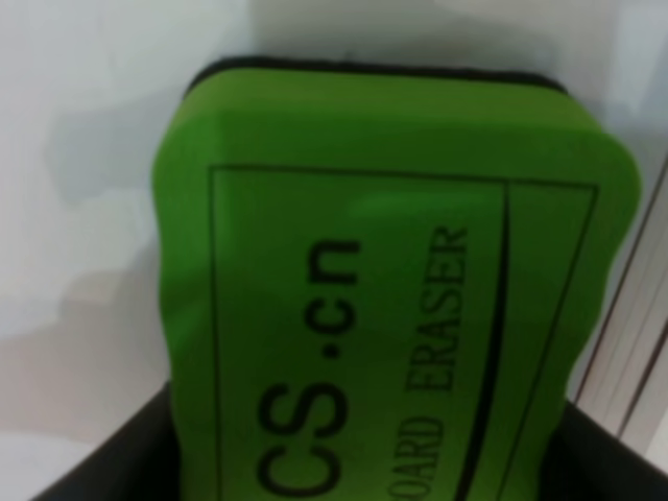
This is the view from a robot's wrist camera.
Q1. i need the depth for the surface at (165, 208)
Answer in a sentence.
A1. Judging by eye, the surface at (165, 208) is 7.9cm from the camera.

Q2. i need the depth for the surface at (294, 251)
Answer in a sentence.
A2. Judging by eye, the surface at (294, 251) is 8.2cm from the camera.

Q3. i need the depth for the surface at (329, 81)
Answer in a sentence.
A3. Judging by eye, the surface at (329, 81) is 8.3cm from the camera.

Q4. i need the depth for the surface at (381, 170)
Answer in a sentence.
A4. Judging by eye, the surface at (381, 170) is 7.7cm from the camera.

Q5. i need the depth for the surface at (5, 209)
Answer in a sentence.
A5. Judging by eye, the surface at (5, 209) is 10.5cm from the camera.

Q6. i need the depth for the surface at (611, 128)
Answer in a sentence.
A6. Judging by eye, the surface at (611, 128) is 10.0cm from the camera.

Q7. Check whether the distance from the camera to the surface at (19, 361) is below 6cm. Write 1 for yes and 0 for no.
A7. 0

